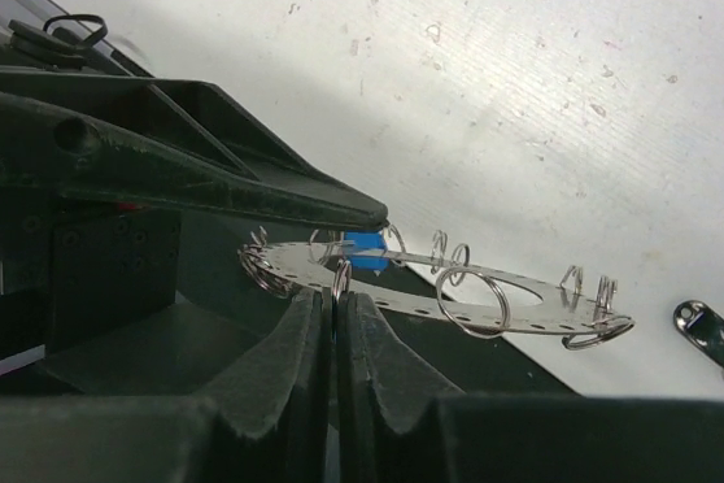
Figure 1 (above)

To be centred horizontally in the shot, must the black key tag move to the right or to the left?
left
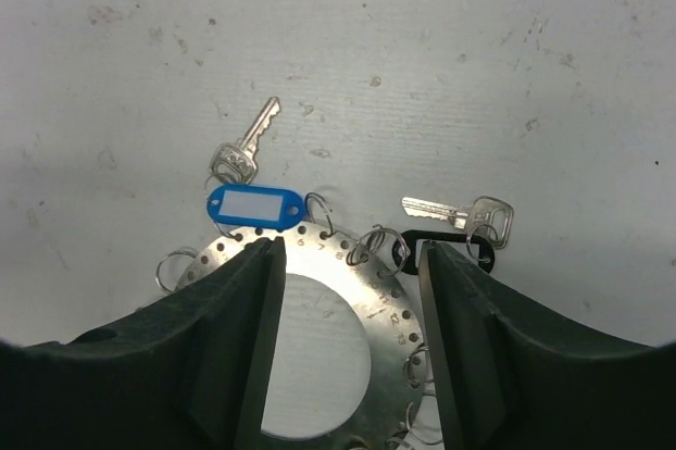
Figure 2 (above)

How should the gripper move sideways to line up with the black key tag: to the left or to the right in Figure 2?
right
